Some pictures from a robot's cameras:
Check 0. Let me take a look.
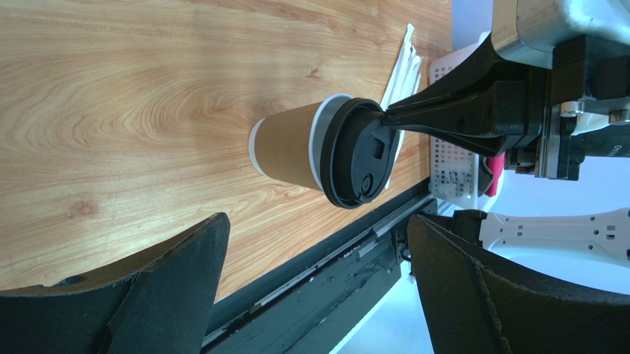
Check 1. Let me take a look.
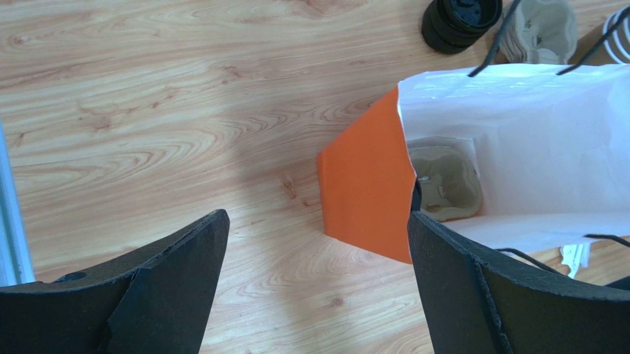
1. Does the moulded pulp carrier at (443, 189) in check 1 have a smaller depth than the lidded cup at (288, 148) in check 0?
Nope.
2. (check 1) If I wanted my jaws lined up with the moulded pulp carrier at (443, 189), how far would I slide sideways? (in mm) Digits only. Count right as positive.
180
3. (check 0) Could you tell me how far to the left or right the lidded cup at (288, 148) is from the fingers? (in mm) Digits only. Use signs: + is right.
-25
